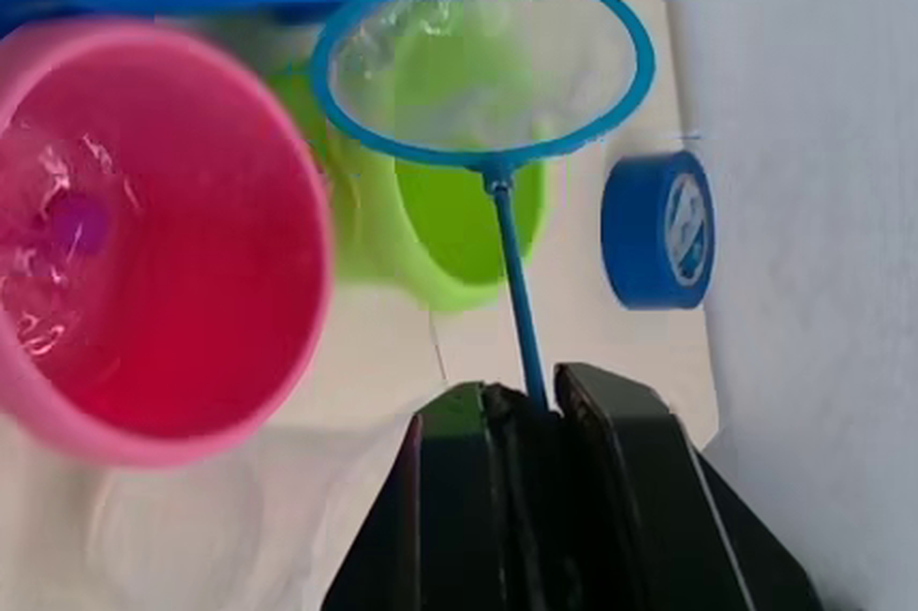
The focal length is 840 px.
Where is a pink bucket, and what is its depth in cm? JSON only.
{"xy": [93, 251], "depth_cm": 25.8}
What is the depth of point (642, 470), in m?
0.067
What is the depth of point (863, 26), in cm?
67.1
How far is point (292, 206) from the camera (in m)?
0.247
